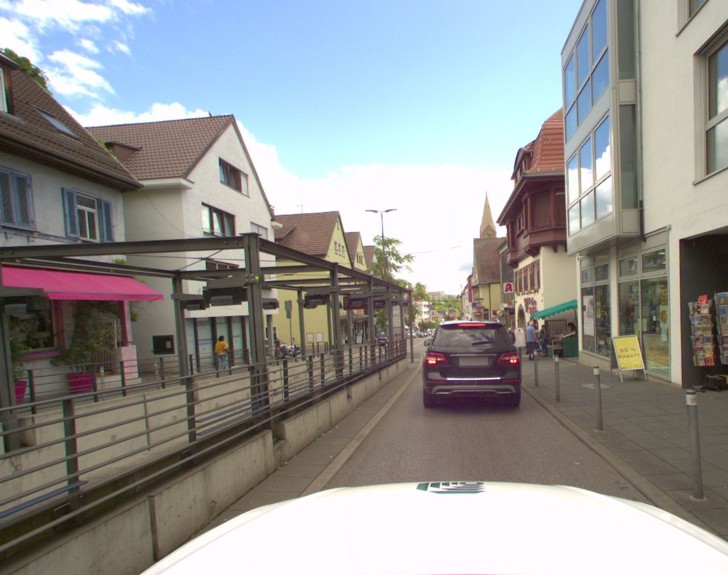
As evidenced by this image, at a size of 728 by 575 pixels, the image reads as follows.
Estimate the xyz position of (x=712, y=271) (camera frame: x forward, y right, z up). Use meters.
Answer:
(7.27, 7.18, 0.37)

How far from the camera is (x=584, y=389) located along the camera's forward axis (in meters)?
8.47

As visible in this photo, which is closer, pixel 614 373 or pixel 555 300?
pixel 614 373

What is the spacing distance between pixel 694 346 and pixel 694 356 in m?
0.19

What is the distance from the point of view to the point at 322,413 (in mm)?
6017

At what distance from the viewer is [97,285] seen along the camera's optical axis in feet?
49.0

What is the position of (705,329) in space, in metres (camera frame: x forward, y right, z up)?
(6.82, 6.67, -0.76)

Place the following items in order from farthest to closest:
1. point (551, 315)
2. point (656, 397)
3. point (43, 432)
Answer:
point (551, 315)
point (656, 397)
point (43, 432)

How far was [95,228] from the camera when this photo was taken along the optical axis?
53.6ft

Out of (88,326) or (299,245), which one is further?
(299,245)

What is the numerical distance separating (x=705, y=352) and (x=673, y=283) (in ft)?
5.23

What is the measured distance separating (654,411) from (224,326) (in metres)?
21.0

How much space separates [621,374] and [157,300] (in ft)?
51.1

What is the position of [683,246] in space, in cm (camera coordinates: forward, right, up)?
(742, 658, 87)

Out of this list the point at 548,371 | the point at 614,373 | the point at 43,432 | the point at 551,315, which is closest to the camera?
the point at 43,432

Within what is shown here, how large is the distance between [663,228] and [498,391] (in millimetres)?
5398

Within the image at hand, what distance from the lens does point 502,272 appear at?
51.8m

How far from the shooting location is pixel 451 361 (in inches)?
290

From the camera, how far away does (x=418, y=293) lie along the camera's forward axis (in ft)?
73.1

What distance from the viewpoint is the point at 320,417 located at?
6022 mm

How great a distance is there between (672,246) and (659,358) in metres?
2.97

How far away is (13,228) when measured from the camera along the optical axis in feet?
44.7
